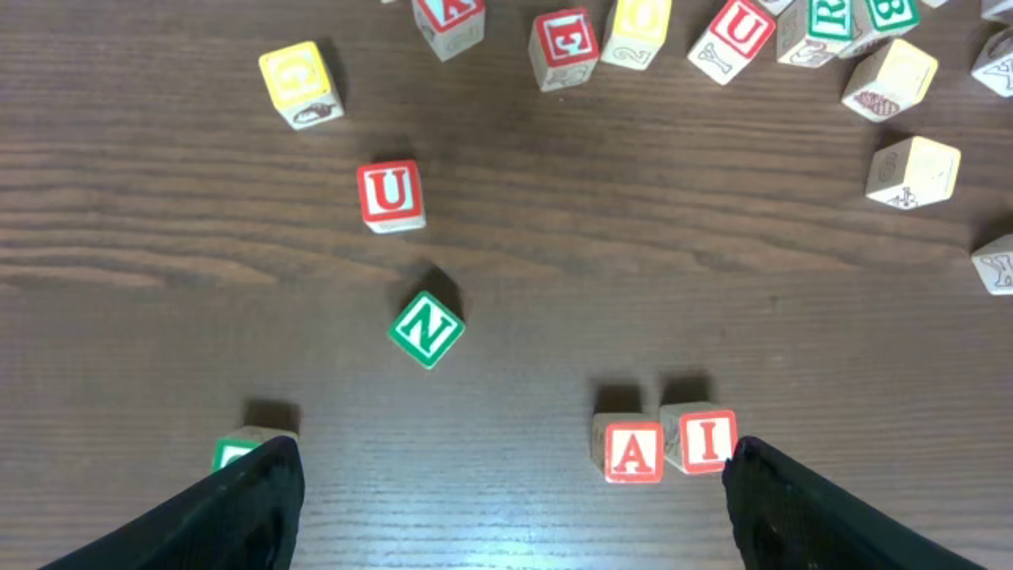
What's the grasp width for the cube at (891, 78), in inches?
Maybe 1.5 inches.
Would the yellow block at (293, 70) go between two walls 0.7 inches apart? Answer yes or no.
no
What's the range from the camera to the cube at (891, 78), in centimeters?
29.0 centimeters.
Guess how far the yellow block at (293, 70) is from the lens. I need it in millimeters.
About 262 millimeters.
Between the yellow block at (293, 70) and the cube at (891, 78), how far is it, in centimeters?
Straight line: 32.9 centimeters.
